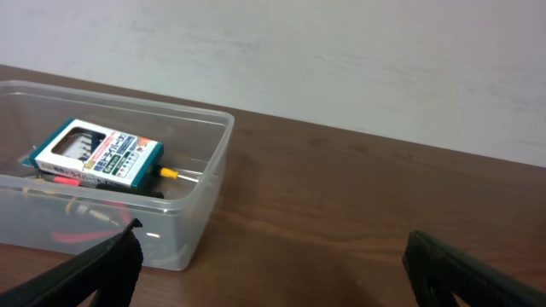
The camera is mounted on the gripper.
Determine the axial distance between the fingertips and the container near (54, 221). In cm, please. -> Around 12.2 cm forward.
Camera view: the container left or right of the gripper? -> Left for the container.
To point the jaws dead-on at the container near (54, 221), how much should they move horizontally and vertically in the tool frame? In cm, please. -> It's 19.3 cm left and 8.6 cm down.
